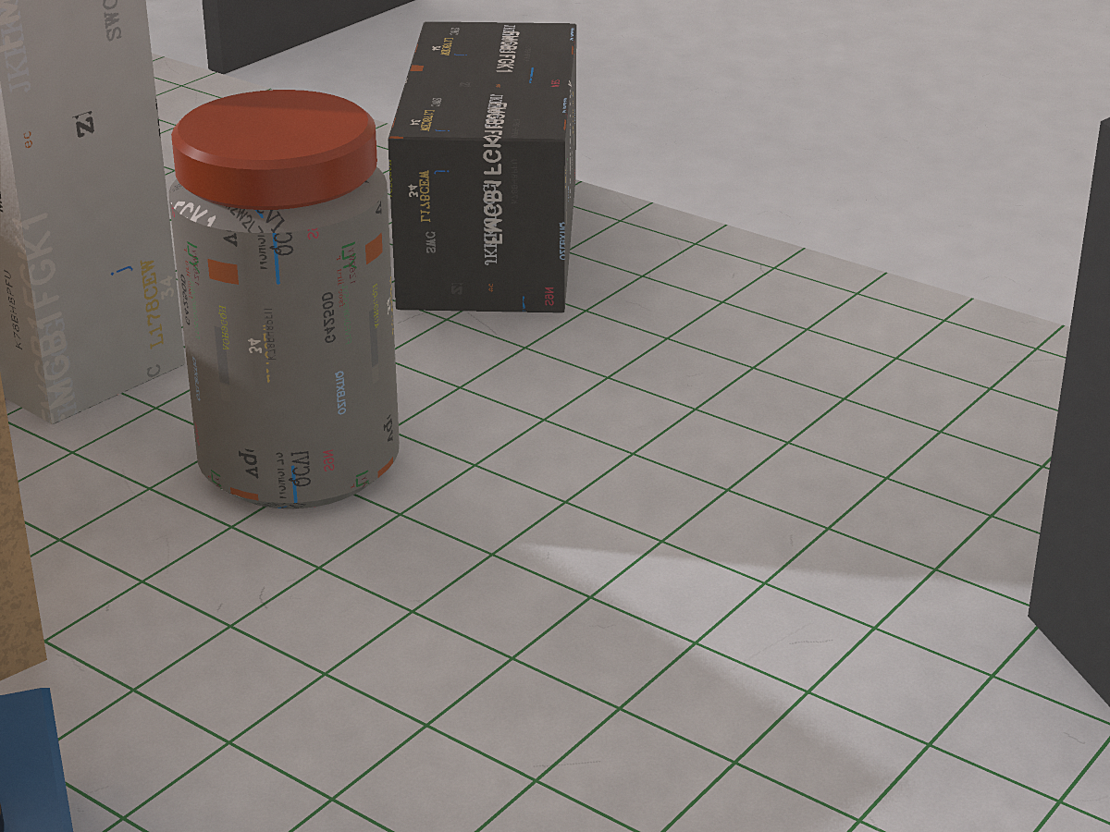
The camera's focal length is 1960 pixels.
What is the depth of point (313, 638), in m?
0.54
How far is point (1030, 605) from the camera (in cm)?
54.4
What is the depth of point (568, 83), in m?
0.72
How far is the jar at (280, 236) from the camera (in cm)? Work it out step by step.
True span ≈ 12.5 cm
Edges: (273, 89), (293, 508)
Span in pixels = √((293 - 273)² + (508 - 89)²) = 419 px
Distance from the camera = focal length × true span / span in pixels = 1960 × 12.5 / 419 = 58.5 cm
